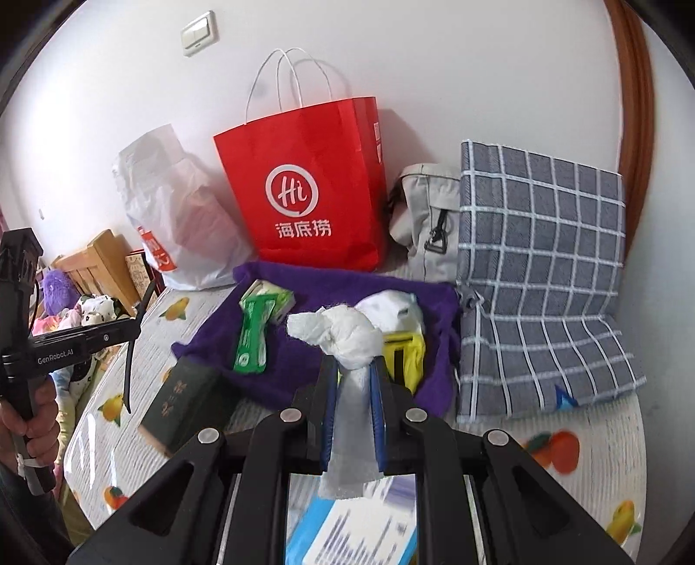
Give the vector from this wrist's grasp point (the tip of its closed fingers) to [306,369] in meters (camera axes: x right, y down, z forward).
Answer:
(-0.058, 0.053, 0.185)

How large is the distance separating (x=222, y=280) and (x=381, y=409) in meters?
0.462

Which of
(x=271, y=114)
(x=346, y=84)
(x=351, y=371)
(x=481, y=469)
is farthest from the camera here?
(x=271, y=114)

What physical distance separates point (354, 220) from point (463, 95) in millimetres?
278

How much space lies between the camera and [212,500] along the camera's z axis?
4.3cm

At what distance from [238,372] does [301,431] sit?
0.297 meters

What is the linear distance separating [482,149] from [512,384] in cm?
26.4

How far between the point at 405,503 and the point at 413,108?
494 millimetres

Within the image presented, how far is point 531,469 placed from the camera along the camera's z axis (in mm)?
45

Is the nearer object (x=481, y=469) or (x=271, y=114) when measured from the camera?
(x=481, y=469)

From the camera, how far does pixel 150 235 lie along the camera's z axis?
1.176 ft

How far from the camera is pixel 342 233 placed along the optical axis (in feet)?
1.291

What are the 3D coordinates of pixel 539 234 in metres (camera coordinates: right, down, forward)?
(0.222, -0.073, 0.256)

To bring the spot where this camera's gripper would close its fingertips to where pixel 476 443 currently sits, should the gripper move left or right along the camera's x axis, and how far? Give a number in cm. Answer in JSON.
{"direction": "right", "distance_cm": 3.5}

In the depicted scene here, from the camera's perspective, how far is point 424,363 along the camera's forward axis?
0.276 meters

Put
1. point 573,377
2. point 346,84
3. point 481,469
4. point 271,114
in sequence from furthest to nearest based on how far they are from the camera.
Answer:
point 271,114 > point 346,84 > point 573,377 > point 481,469

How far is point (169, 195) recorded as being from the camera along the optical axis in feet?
1.079

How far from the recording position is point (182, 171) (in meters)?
0.335

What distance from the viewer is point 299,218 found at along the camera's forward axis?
0.392 metres

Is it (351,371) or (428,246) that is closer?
(351,371)

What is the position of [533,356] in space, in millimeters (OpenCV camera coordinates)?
(211, 72, 257)

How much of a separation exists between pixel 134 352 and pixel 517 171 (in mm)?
686

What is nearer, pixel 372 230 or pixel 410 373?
pixel 410 373

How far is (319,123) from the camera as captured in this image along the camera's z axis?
0.287 metres

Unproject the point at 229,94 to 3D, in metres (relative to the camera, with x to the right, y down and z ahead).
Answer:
(-0.238, -0.383, 0.363)

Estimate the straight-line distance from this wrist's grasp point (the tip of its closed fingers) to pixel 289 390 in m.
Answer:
0.198

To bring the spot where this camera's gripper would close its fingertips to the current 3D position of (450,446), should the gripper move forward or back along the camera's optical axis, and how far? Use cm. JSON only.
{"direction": "back", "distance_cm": 7.1}
